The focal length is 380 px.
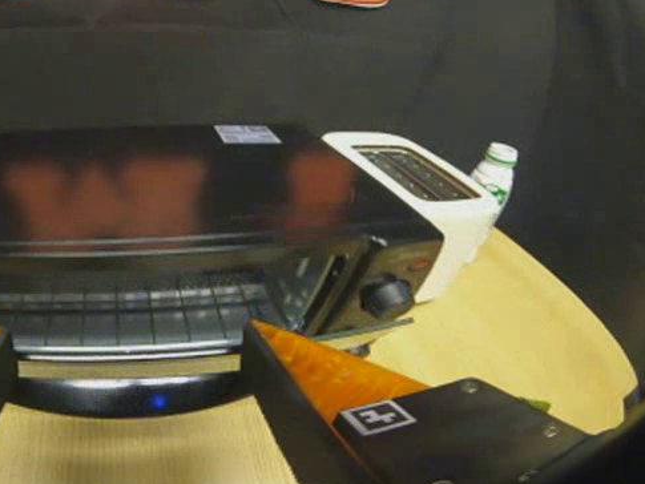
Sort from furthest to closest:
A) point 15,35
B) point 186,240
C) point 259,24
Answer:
point 259,24
point 15,35
point 186,240

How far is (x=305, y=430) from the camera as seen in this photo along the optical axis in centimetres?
10.3

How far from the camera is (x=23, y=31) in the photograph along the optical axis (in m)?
0.360

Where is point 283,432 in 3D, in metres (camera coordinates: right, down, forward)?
(-0.001, 0.064, 0.116)

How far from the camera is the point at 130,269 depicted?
17.3cm

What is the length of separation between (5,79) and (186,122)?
33.7cm

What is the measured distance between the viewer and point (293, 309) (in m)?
0.339

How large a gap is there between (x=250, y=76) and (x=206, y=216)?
1.609 ft

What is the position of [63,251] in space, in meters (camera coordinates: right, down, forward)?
(-0.137, 0.006, 0.154)

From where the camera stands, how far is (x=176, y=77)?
1.799ft

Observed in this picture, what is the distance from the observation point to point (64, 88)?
1.486ft

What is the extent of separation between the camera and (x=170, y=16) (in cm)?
48.6

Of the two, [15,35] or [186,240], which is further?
[15,35]

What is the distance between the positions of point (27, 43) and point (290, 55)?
494mm

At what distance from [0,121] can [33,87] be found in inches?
3.72

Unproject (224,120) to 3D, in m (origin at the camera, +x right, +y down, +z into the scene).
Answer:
(-0.186, -0.224, 0.636)

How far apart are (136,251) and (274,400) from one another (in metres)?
0.117

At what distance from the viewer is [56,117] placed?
47.1 cm

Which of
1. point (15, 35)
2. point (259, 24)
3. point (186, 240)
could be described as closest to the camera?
point (186, 240)

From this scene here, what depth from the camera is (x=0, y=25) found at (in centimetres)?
33.1

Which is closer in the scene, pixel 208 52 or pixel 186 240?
pixel 186 240

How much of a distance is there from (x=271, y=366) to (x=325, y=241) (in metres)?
0.119
